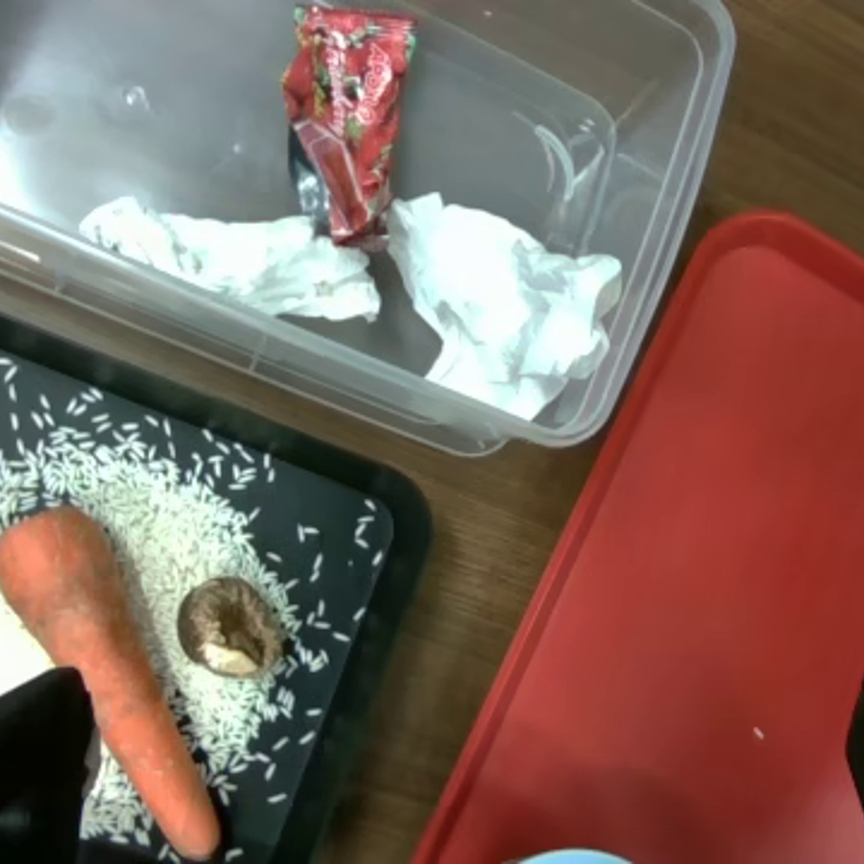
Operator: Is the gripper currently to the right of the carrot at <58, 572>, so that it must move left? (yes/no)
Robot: yes
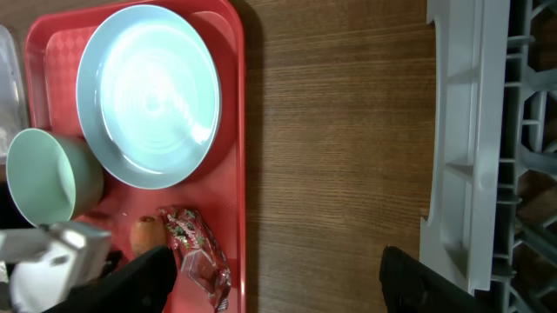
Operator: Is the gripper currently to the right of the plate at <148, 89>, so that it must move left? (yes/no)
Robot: yes
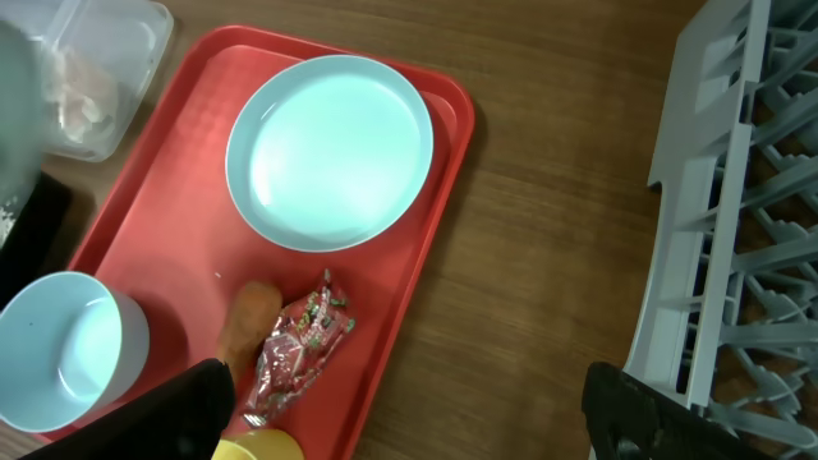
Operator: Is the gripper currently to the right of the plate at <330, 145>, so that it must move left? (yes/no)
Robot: yes
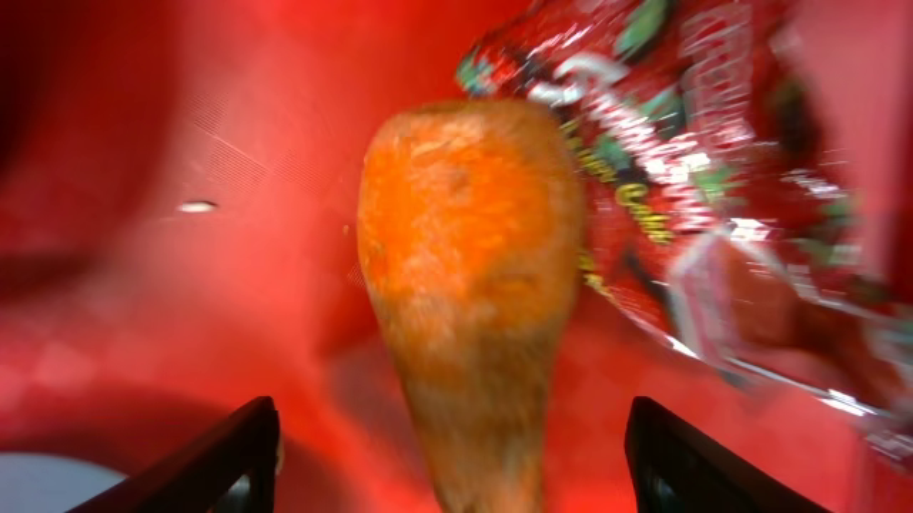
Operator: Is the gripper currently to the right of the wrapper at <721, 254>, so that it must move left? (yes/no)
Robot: no
